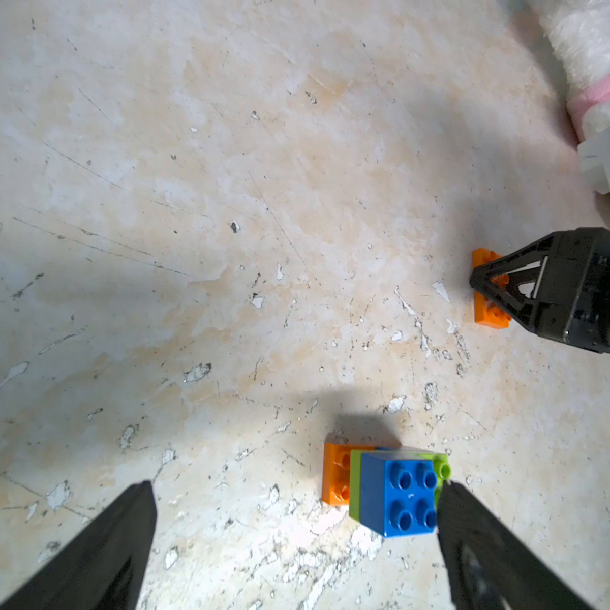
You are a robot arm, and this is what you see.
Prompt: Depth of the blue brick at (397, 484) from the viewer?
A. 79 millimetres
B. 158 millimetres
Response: B.

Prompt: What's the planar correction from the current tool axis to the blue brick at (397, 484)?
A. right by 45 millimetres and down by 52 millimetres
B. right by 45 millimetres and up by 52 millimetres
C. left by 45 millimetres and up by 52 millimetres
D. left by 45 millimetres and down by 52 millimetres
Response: A.

